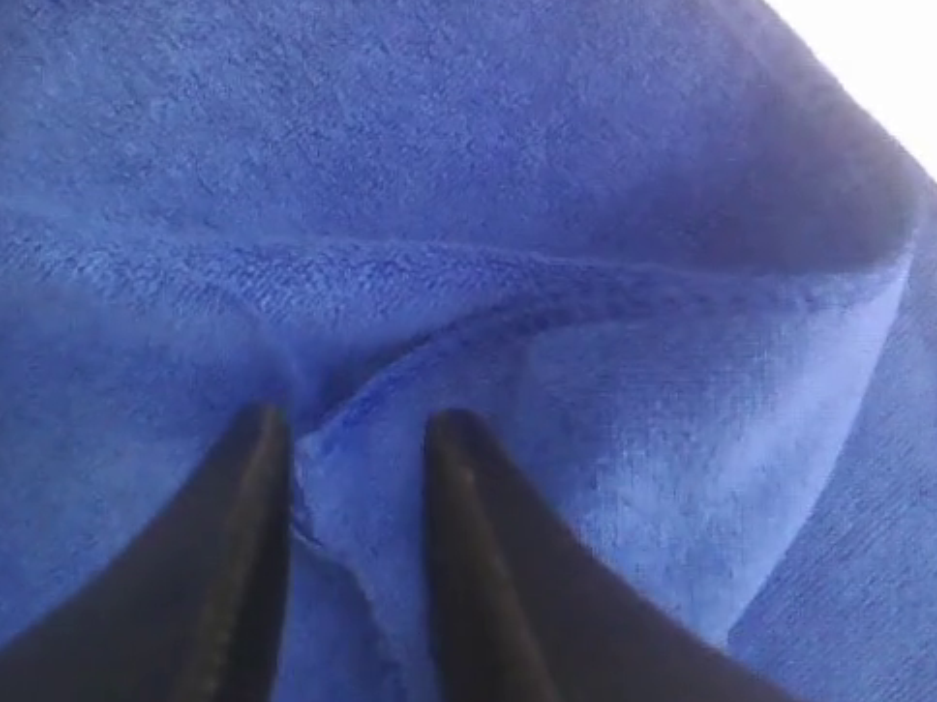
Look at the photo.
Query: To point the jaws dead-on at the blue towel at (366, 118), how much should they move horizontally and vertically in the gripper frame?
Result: It's 4 millimetres to the right and 30 millimetres up in the gripper's frame.
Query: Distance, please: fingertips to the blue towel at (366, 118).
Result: Around 73 millimetres to the blue towel at (366, 118).
